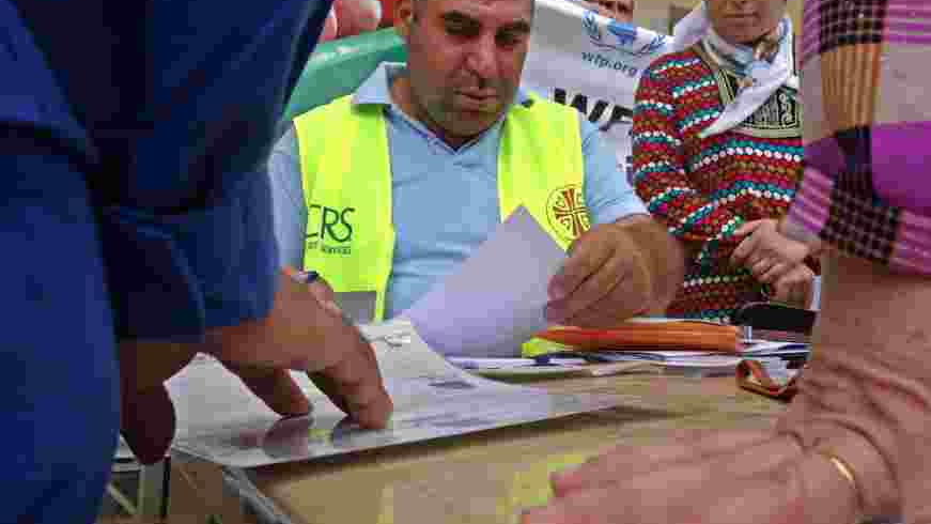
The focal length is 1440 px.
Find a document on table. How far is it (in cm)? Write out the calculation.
Pixel: (328, 429)
Edges: (177, 422), (618, 399)
Span in the image = sqrt((618 - 177)^2 + (422 - 399)^2) = 442 px
Actual span ≈ 30.0 cm
Depth = focal length * actual span / span in the image = 1440 * 30.0 / 442 = 97.7 cm
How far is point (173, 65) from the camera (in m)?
0.702
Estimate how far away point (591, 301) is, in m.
1.341
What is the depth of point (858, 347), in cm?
78.0
